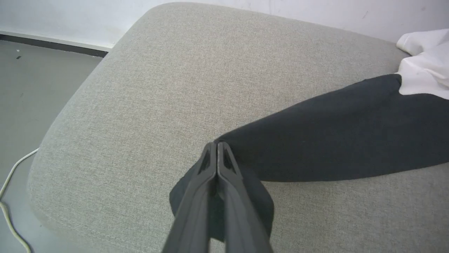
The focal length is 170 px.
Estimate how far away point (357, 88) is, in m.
0.234
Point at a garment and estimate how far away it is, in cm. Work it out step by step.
Pixel: (362, 132)
Endpoints: (321, 94), (355, 178)
Span in pixels = √((355 - 321)² + (178 - 94)²) = 91 px
Physical span ≈ 10.8 cm
Depth = focal length × physical span / span in pixels = 170 × 10.8 / 91 = 20.2 cm
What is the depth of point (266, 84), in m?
0.259
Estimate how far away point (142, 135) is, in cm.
22.6
